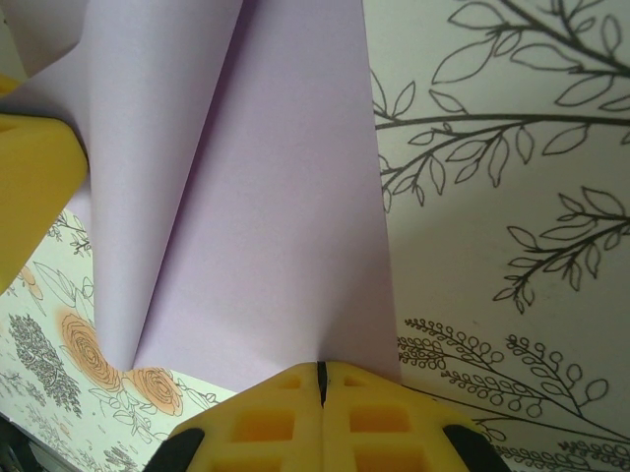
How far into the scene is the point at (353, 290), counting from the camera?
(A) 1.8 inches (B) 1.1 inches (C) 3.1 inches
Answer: C
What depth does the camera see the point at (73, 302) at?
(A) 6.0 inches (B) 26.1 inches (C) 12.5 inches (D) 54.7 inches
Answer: A
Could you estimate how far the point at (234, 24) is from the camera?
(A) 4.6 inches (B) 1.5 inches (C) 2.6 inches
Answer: C
